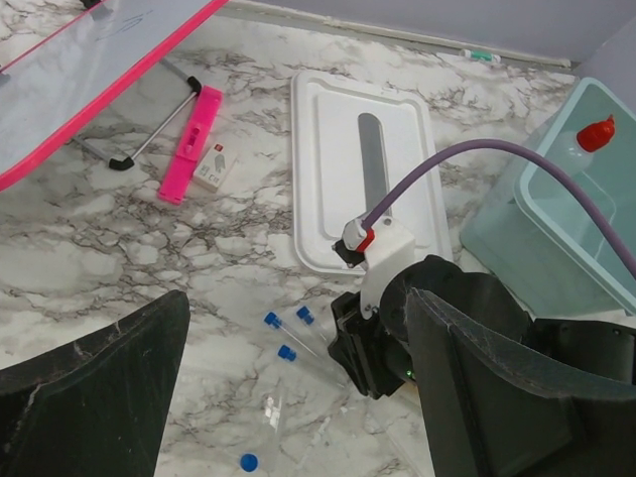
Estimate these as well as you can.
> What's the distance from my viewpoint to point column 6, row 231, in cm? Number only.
41.1
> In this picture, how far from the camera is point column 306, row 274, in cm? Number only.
50.1
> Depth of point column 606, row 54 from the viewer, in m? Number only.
0.854
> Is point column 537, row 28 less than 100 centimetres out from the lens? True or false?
true
